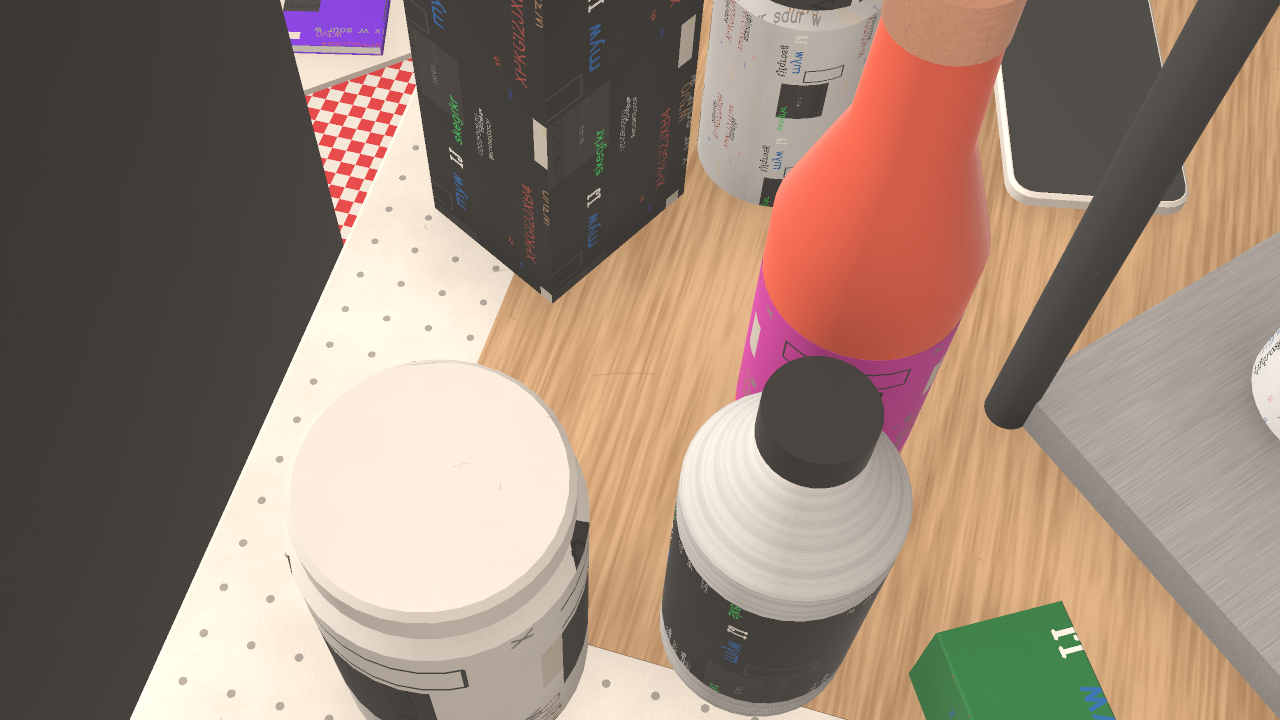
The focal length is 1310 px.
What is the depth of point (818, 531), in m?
0.329
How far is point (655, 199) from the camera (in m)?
0.519
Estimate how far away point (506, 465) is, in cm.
33.3
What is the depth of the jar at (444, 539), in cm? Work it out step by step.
Physical size ≈ 7.6 cm
Edges: (285, 539), (588, 539)
Size in pixels = 588 - 285 = 303 px
Distance from the camera = focal length * physical size / size in pixels = 1310 * 7.6 / 303 = 32.9 cm
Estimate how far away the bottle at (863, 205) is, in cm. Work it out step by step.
Physical size ≈ 5.6 cm
Edges: (779, 188), (990, 232)
Size in pixels = sqrt((990 - 779)^2 + (232 - 188)^2) = 216 px
Distance from the camera = focal length * physical size / size in pixels = 1310 * 5.6 / 216 = 34.0 cm
